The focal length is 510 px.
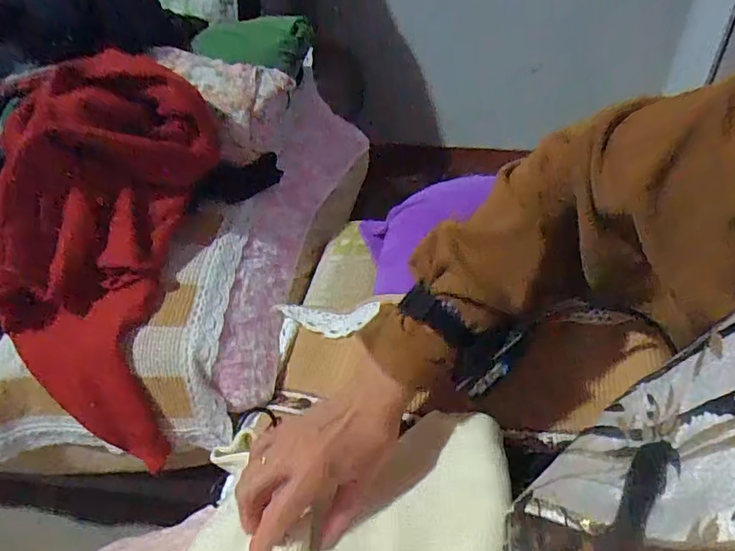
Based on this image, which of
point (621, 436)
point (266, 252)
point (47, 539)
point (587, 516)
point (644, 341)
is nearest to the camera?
point (587, 516)

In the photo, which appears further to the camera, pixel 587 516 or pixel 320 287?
pixel 320 287

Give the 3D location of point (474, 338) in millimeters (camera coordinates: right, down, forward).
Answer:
(81, 48, 385)

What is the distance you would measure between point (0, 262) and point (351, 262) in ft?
1.218

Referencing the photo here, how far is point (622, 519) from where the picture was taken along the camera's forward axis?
0.714ft

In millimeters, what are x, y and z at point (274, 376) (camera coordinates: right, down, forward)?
(-102, 110, 561)

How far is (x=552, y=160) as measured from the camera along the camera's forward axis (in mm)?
367

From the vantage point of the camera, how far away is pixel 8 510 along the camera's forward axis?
0.918 meters

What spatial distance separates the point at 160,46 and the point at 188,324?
13.49 inches

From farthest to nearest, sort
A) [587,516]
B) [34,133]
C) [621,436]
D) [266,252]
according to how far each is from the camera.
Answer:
[266,252], [34,133], [621,436], [587,516]

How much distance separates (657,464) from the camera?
22.0 cm

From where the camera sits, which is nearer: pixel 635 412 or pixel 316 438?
pixel 635 412

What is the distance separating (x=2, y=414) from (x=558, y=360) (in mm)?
592

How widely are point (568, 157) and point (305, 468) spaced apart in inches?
11.22

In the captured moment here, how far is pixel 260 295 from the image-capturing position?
601 mm

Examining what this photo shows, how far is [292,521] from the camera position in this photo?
353mm

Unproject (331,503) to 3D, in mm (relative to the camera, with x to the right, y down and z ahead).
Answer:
(-26, 164, 368)

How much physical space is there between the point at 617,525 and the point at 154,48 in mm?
663

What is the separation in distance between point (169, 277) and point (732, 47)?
93.9cm

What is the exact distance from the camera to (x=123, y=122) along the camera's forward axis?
1.681 ft

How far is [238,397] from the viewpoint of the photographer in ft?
1.786

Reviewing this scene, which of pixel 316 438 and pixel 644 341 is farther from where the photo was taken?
pixel 644 341

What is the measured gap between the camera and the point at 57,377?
54.8 cm
